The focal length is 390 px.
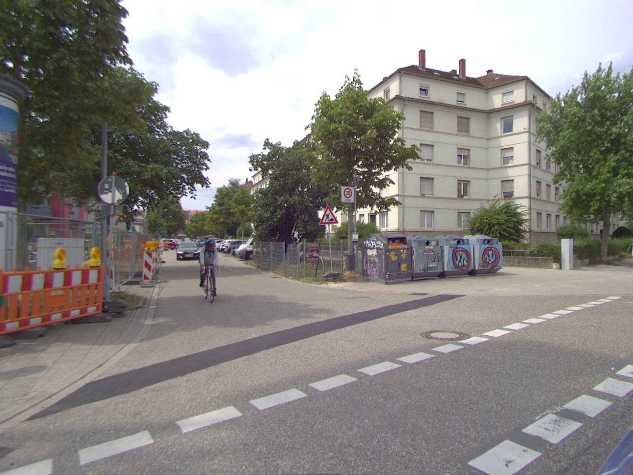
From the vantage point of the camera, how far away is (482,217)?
81.1 feet

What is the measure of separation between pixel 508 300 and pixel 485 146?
110 ft

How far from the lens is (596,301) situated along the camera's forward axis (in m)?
8.97

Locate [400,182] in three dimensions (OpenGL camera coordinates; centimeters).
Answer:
(758, 477, -3485)

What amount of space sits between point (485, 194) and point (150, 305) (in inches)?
1404

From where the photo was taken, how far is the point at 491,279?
14117 millimetres

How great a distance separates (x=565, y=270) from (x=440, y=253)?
20.0 ft

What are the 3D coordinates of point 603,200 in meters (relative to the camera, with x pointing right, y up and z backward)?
(15.84, 1.97, -21.15)

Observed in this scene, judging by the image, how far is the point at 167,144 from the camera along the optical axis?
19.7 m

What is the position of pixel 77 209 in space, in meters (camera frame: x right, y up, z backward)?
(-27.18, 3.11, -45.69)

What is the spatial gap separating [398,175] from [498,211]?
11.7 metres

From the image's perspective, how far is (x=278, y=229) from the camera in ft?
80.8

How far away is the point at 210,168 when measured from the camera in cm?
2358

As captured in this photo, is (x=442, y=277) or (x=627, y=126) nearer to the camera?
(x=442, y=277)

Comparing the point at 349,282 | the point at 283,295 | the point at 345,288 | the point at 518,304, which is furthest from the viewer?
the point at 349,282

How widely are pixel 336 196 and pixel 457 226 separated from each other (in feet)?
74.0

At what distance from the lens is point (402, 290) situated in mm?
12263

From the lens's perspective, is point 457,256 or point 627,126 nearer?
point 457,256

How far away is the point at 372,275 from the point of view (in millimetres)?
15048

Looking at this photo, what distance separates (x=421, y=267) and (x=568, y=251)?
8709 mm

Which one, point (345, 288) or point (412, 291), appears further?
point (345, 288)

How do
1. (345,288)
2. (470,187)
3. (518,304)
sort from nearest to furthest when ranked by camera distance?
(518,304)
(345,288)
(470,187)

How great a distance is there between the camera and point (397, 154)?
53.0 feet
